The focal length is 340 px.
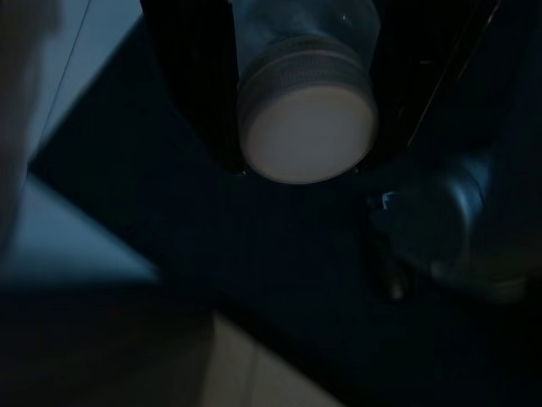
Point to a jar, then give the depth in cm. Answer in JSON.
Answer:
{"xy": [306, 118], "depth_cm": 7.3}

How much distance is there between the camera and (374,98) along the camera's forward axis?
0.076m

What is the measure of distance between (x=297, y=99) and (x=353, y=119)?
0.014 metres

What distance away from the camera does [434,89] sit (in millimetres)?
69

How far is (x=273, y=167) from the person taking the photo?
0.277 feet

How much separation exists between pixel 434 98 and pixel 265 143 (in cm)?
3.7

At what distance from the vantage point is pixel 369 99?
0.073m

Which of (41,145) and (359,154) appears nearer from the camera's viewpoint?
(359,154)

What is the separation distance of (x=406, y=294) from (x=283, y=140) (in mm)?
520

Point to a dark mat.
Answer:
(253, 279)

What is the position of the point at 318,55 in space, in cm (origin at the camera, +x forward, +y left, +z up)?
(6.8, -1.0, 3.1)

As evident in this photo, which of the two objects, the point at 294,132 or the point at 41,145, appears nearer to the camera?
the point at 294,132

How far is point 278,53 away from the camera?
0.072 m

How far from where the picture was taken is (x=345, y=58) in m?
0.069

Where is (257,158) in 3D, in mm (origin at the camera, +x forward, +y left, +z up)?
(83, 3, 13)

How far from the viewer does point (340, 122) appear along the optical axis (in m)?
0.075

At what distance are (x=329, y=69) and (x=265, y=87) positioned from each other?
0.014m

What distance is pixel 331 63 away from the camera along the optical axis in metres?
0.068
